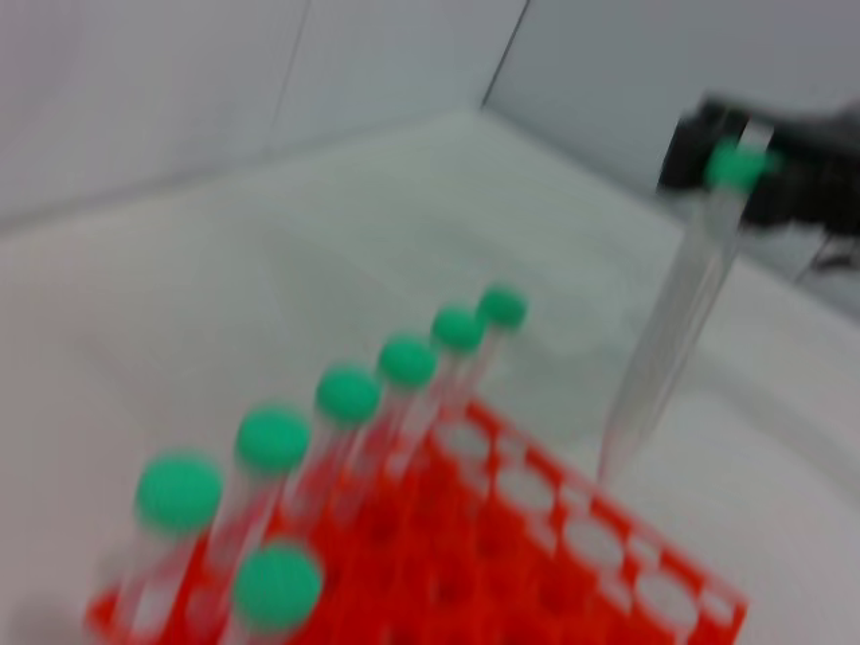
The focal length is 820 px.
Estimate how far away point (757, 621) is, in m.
0.391
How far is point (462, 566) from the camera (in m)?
0.295
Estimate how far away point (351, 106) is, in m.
0.657
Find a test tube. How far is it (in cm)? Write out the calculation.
Pixel: (276, 590)
Edge pixels: (231, 588), (315, 606)
Apparent size = √((315 - 231)² + (606 - 588)²) = 86 px
Actual size ≈ 1.8 cm
Distance = focal length · actual size / apparent size = 820 · 1.8 / 86 = 17.2 cm
